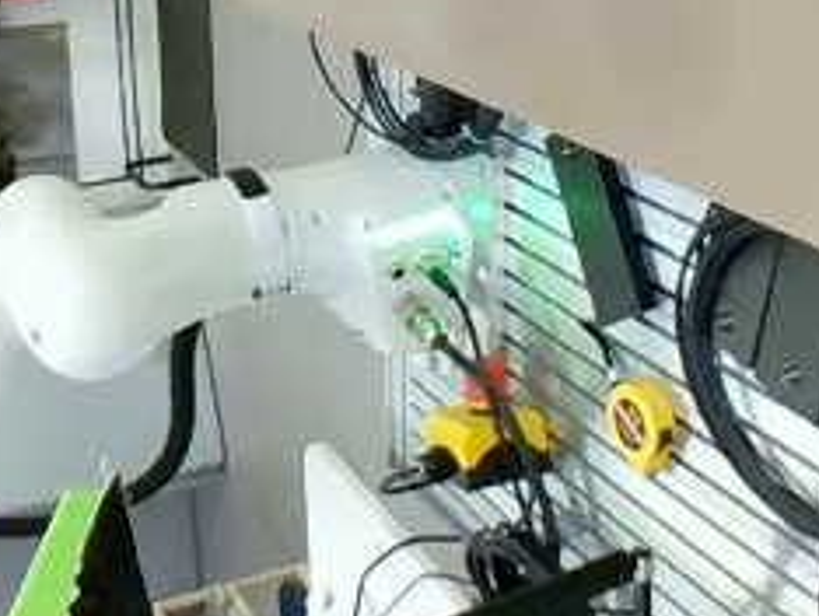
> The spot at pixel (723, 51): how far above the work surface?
about 0.0 cm
